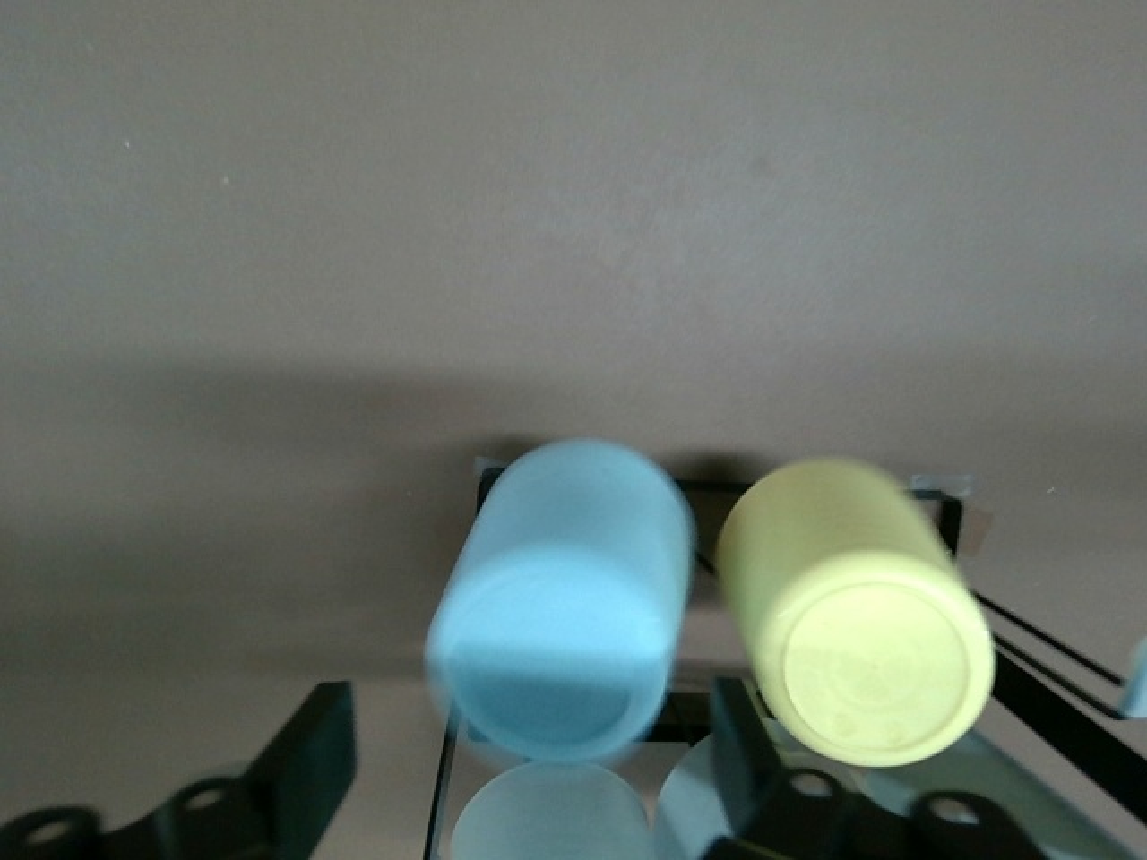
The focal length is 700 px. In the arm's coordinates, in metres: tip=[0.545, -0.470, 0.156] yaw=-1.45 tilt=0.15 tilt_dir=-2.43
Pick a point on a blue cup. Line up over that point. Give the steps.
Blue cup: pixel (563, 601)
Where the gripper would land: (535, 700)
Offset right in the image ≈ 0.007 m
Offset up in the image ≈ 0.025 m
Image right, in the arm's axes = (cos(yaw), sin(yaw)) = (cos(-1.45), sin(-1.45)) = (0.121, -0.993)
Image up, in the arm's axes = (-sin(yaw), cos(yaw)) = (0.993, 0.121)
Move = offset right × image right + offset up × image up = 0.007 × (0.121, -0.993) + 0.025 × (0.993, 0.121) = (0.026, -0.004) m
New position = tip + move = (0.545, -0.470) + (0.026, -0.004) = (0.571, -0.474) m
Length of the move = √(0.026² + (-0.004)²) = 0.026 m
Lined up already (within 0.02 m)? 0.026 ≥ 0.02, so no
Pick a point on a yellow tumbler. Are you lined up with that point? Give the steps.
Yellow tumbler: pixel (857, 613)
Where the gripper would land: (535, 700)
Offset right in the image ≈ 0.078 m
Offset up in the image ≈ 0.017 m
Image right, in the arm's axes = (cos(yaw), sin(yaw)) = (cos(-1.45), sin(-1.45)) = (0.121, -0.993)
Image up, in the arm's axes = (-sin(yaw), cos(yaw)) = (0.993, 0.121)
Move = offset right × image right + offset up × image up = 0.078 × (0.121, -0.993) + 0.017 × (0.993, 0.121) = (0.026, -0.075) m
New position = tip + move = (0.545, -0.470) + (0.026, -0.075) = (0.571, -0.545) m
Length of the move = √(0.026² + (-0.075)²) = 0.079 m
Lined up (within 0.02 m)? 0.079 ≥ 0.02, so no
